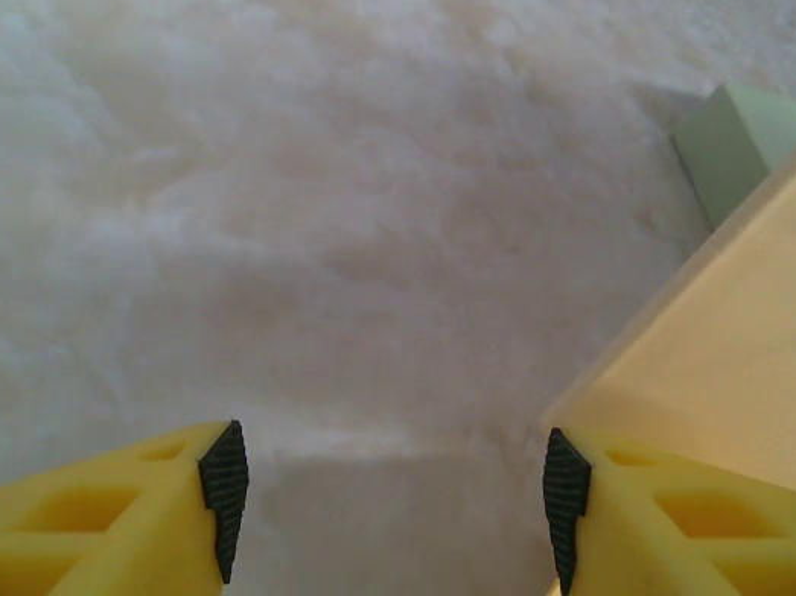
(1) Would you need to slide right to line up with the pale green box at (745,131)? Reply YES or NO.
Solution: YES.
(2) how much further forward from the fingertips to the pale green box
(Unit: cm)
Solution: 21.4 centimeters.
